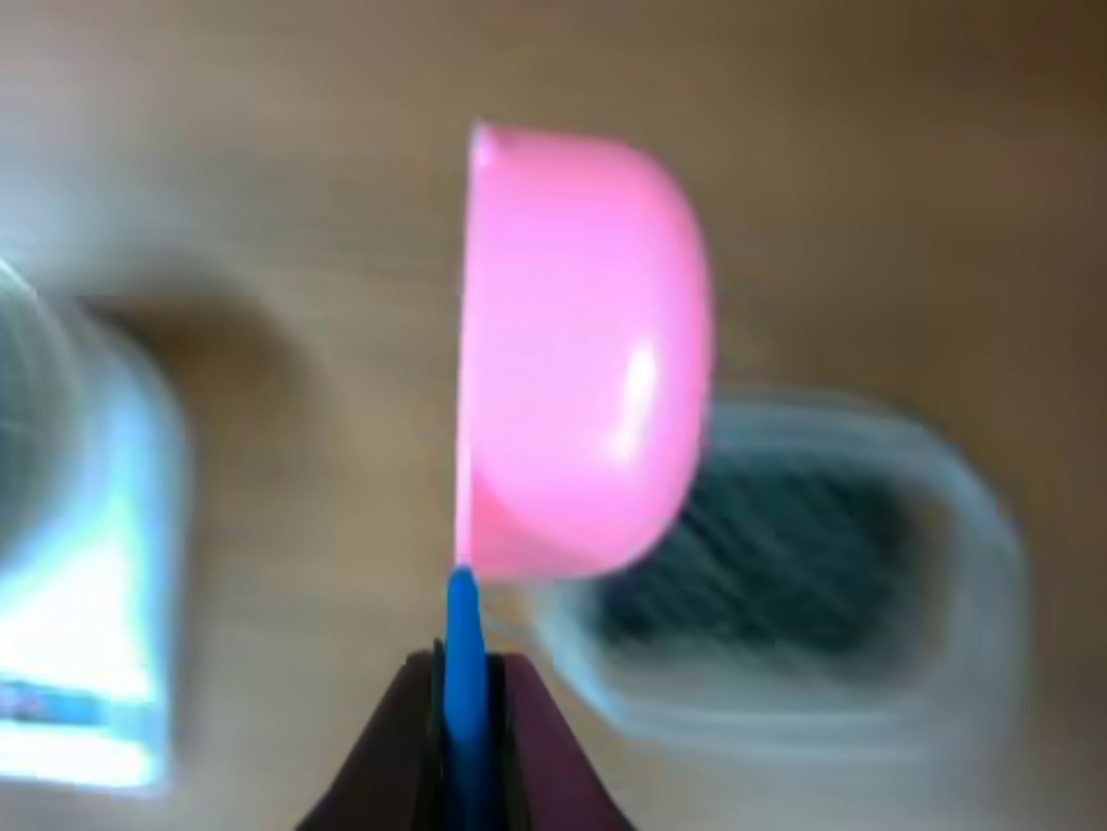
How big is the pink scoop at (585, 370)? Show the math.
True size ≈ 6.9 cm
Edge pixels: (578, 576), (593, 140)
Size in pixels = √((593 − 578)² + (576 − 140)²) = 436 px
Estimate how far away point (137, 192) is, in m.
0.348
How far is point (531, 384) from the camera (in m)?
0.105
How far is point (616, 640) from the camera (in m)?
0.341
